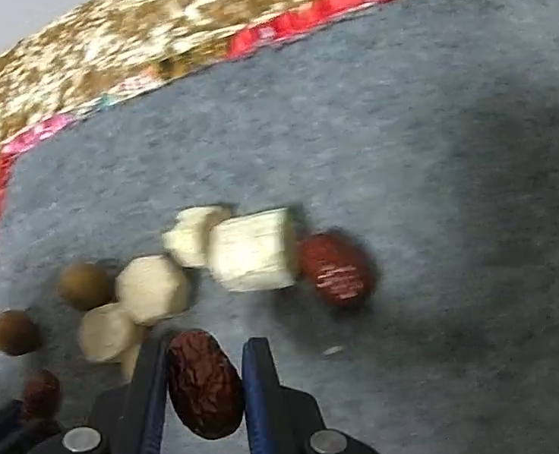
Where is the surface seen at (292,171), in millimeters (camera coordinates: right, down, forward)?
(5, -21, 179)

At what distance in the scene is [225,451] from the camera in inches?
6.01

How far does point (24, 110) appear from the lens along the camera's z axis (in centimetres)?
28.4

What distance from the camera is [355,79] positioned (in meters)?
0.176

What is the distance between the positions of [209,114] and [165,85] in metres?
0.036

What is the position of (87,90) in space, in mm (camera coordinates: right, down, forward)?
(-111, -82, 253)

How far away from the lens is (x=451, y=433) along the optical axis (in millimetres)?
127

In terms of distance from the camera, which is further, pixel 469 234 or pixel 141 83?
pixel 141 83

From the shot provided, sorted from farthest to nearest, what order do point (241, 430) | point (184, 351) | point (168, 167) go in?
point (168, 167) → point (241, 430) → point (184, 351)

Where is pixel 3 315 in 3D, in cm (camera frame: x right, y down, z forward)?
(-13.0, 4.3, 19.2)

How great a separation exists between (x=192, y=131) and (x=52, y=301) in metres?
0.107

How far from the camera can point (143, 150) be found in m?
0.212

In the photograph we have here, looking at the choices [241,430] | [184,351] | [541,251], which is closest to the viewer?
[184,351]

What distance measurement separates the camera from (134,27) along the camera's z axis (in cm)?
26.0

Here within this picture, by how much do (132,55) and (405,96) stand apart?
16.4cm

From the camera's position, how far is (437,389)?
0.134 m

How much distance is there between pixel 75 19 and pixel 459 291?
31.8cm

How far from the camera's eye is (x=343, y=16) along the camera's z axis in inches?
7.27

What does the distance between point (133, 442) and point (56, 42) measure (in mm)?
320

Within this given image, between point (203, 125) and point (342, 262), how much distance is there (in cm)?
9.4

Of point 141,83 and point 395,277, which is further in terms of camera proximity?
point 141,83

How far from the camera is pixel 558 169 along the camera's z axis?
0.136 m

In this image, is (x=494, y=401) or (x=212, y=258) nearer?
(x=494, y=401)
